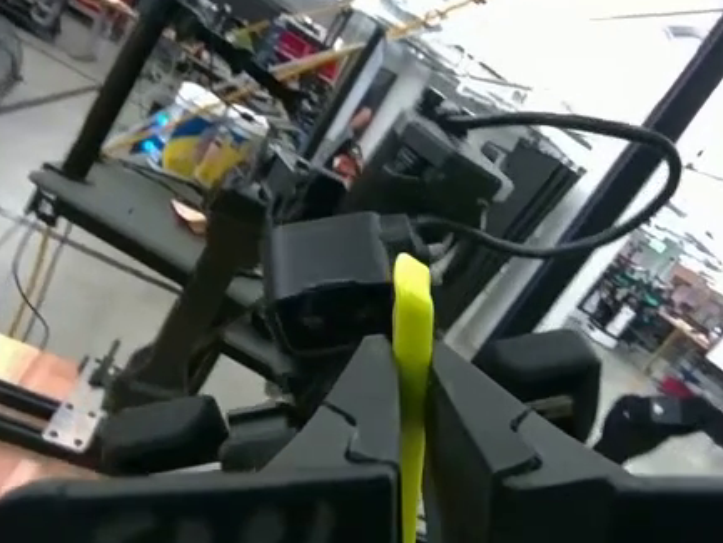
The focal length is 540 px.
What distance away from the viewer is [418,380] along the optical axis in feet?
0.30

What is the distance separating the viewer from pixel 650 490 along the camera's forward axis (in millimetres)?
36

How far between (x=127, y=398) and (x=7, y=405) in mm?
165

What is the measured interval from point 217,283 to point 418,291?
0.52 m

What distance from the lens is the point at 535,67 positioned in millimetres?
4338

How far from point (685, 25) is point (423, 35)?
2053 millimetres

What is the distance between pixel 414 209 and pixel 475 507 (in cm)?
19.4

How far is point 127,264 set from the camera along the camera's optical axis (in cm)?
277.1

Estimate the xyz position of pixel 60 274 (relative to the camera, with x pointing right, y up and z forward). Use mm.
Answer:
(-1314, -15, 2364)

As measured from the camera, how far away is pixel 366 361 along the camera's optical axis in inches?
3.66

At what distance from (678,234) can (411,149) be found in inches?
197.24

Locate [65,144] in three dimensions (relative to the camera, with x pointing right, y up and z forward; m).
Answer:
(-1.946, 0.835, 3.555)

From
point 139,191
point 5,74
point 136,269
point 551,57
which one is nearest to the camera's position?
point 139,191

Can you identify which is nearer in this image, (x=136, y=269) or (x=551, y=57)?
(x=136, y=269)

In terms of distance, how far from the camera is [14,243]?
2.37 metres

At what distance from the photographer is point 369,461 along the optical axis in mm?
61

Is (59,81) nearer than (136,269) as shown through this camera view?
No

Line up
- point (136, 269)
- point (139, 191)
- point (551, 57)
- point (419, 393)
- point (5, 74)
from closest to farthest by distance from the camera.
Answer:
point (419, 393) → point (139, 191) → point (136, 269) → point (5, 74) → point (551, 57)

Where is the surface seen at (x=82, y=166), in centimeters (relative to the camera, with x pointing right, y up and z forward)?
(-51.2, 19.3, 99.2)

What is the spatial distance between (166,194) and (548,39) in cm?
400.1

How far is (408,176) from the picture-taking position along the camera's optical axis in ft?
0.81

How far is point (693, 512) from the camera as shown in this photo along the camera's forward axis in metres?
0.04

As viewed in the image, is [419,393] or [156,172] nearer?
[419,393]
